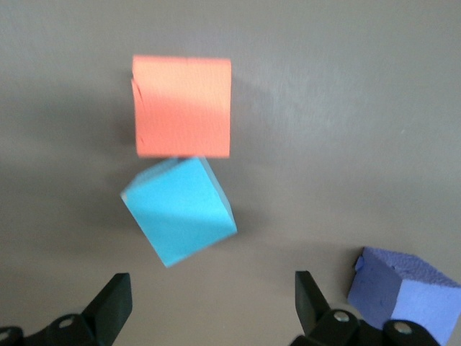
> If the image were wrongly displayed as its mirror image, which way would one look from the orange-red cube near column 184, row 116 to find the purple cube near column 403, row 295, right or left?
Left
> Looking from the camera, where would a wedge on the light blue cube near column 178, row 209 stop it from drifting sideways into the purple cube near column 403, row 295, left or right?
Right
